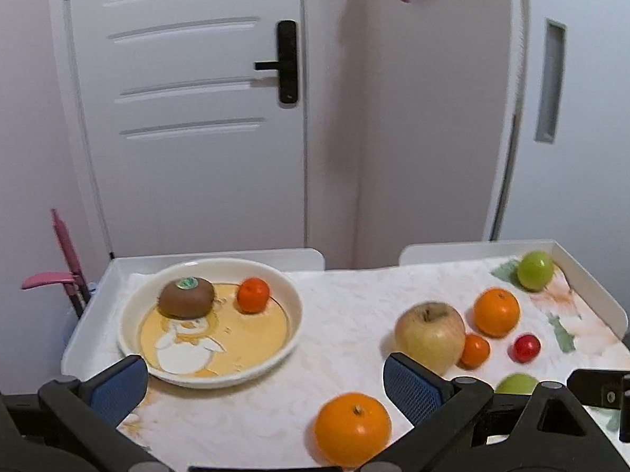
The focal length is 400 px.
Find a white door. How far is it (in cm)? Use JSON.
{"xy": [185, 77], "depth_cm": 112.3}
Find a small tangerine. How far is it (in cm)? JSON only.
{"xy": [253, 296], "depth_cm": 42.1}
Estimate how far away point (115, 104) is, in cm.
115.0
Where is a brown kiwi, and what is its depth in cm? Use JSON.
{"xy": [185, 299], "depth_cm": 41.2}
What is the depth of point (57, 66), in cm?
104.0
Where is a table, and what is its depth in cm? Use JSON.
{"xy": [355, 282], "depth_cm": 48.0}
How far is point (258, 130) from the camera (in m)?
1.23
